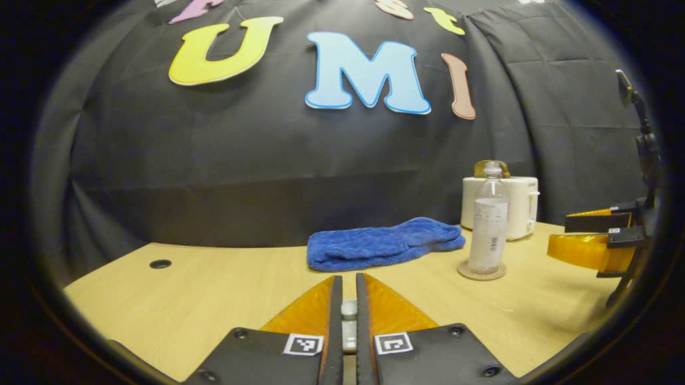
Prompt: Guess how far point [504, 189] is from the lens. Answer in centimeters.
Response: 26.8 centimeters

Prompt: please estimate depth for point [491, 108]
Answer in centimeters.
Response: 62.7 centimeters

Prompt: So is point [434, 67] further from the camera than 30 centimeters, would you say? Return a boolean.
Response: true

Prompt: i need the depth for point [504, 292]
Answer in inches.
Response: 8.4 inches

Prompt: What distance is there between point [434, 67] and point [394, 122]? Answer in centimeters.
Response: 32.4 centimeters

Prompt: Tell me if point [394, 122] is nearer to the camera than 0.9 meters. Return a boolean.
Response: true

